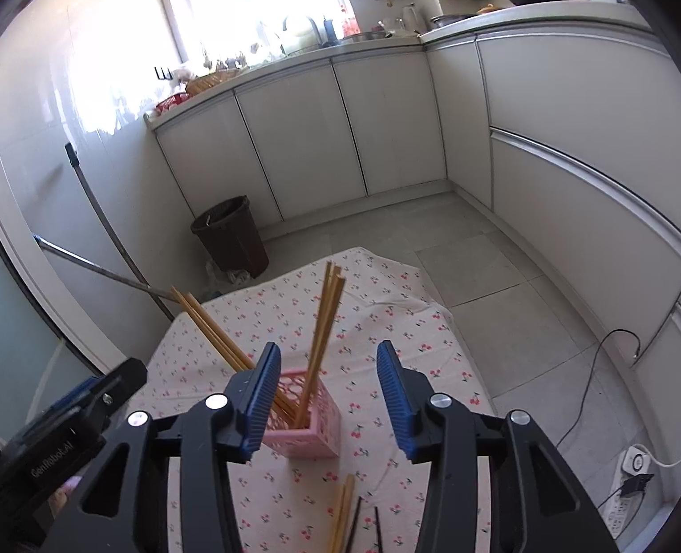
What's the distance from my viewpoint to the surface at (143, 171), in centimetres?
80.2
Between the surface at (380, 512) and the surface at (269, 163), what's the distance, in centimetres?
117.1
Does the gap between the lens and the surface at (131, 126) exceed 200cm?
no
